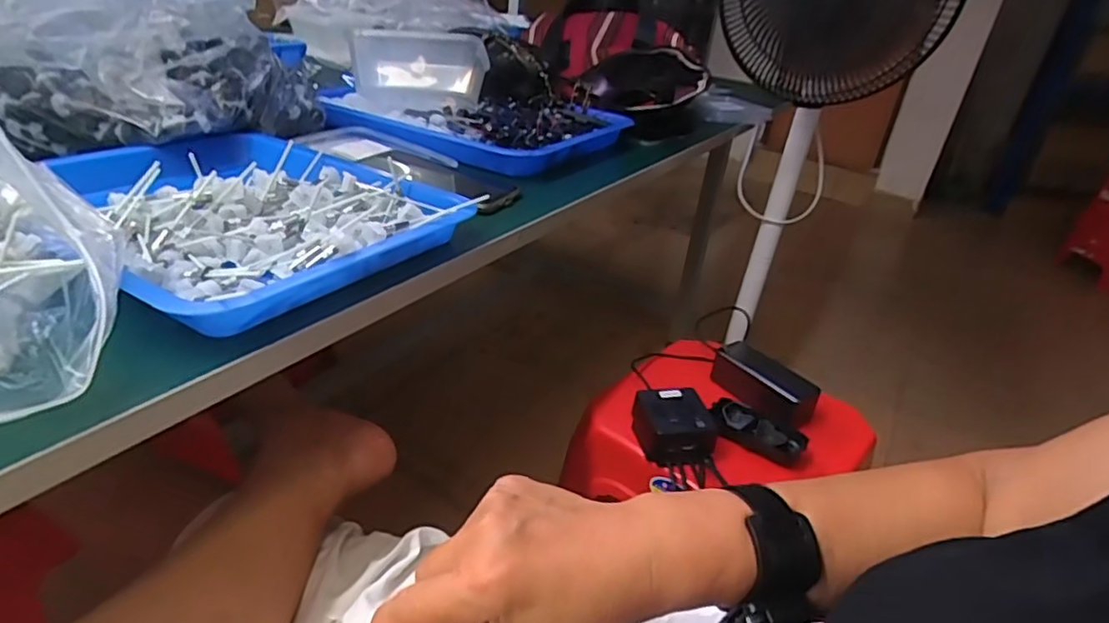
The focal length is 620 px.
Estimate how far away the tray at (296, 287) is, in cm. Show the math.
Opposite edges: (48, 162), (474, 212)
Actual span ≈ 34.9 cm
Span in pixels = √((474 − 48)² + (212 − 162)²) = 429 px
Depth = focal length × actual span / span in pixels = 620 × 34.9 / 429 = 50.4 cm
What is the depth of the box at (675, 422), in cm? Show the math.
Opposite edges: (632, 429), (717, 429)
Actual span ≈ 9.5 cm
Span in pixels = 717 − 632 = 85 px
Depth = focal length × actual span / span in pixels = 620 × 9.5 / 85 = 69.3 cm
